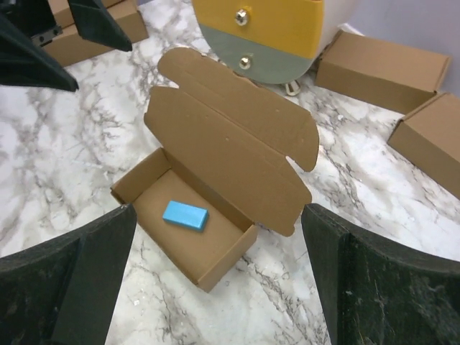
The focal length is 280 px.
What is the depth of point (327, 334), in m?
0.31
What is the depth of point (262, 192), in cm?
31.1
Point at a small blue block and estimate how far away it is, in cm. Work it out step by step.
Pixel: (192, 217)
Endpoints: (166, 209), (206, 221)
Size in pixels = √((206 − 166)² + (221 − 209)²) = 42 px
Physical size ≈ 5.9 cm
Depth = focal length × physical size / size in pixels = 280 × 5.9 / 42 = 39.3 cm
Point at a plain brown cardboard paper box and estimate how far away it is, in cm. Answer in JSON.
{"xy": [227, 132], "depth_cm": 32.7}
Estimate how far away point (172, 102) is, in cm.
37.2
